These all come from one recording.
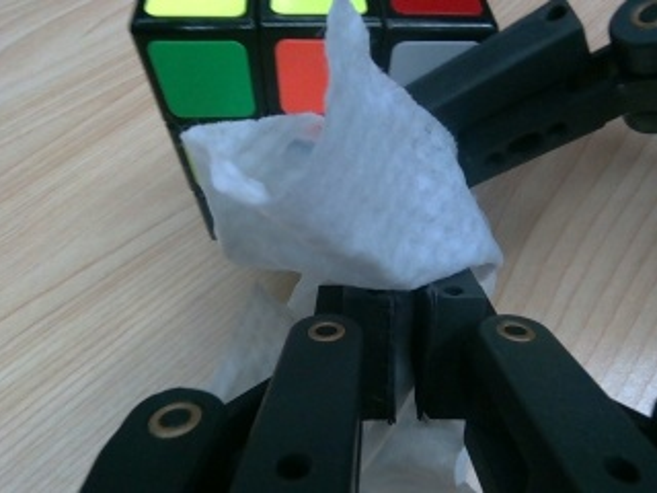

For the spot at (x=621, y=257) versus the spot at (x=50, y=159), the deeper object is the spot at (x=50, y=159).
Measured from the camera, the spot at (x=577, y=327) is 13.3 cm away.
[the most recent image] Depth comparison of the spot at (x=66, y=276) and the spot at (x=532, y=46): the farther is the spot at (x=66, y=276).
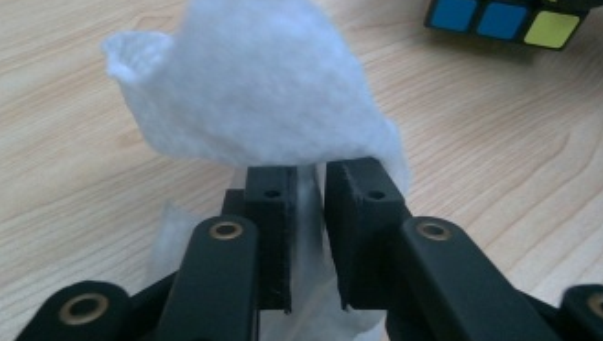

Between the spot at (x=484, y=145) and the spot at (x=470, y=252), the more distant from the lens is the spot at (x=484, y=145).
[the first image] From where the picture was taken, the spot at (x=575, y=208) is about 15.6 cm away.
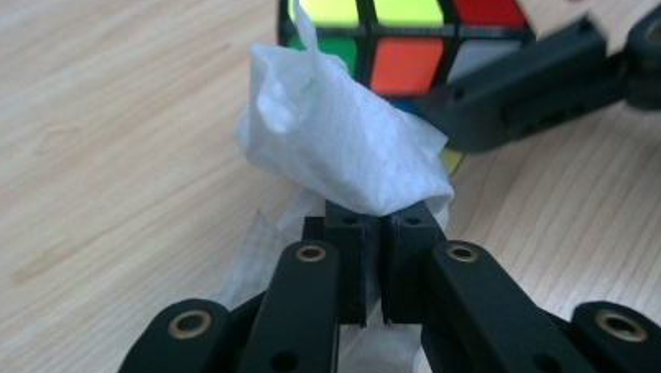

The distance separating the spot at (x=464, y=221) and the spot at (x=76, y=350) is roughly 15.2 cm.
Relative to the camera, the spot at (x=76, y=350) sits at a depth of 12.2 cm.
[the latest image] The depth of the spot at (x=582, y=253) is 14.3 cm.
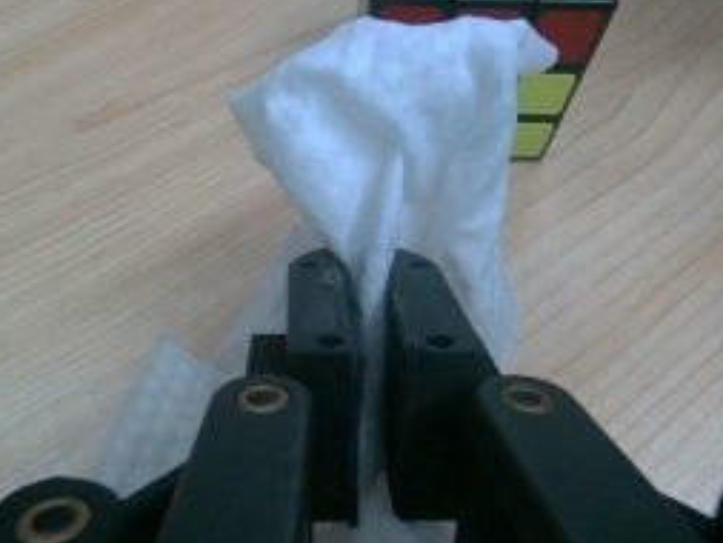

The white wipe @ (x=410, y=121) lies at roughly 8.8 cm from the camera.
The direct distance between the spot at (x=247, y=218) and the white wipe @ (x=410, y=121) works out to 9.9 cm.
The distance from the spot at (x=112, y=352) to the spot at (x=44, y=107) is 9.3 cm.
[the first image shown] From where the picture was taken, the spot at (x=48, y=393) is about 12.9 cm away.
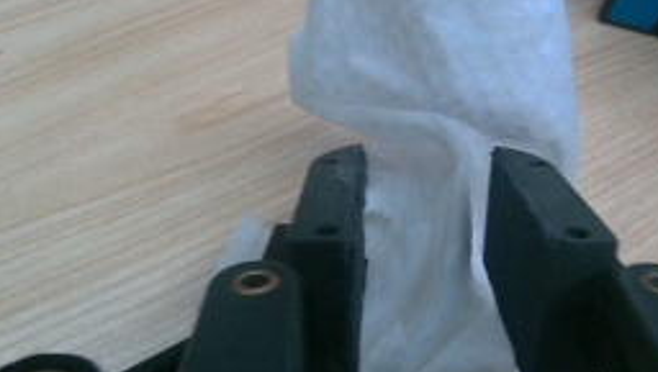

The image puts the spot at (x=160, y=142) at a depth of 15.1 cm.
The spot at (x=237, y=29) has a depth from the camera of 17.4 cm.
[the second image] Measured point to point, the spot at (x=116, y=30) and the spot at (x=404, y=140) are 13.8 cm apart.
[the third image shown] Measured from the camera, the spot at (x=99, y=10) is 22.7 cm away.
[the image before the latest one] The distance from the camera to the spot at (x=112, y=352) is 15.6 cm.
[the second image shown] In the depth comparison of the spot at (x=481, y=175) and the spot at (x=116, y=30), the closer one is the spot at (x=481, y=175).
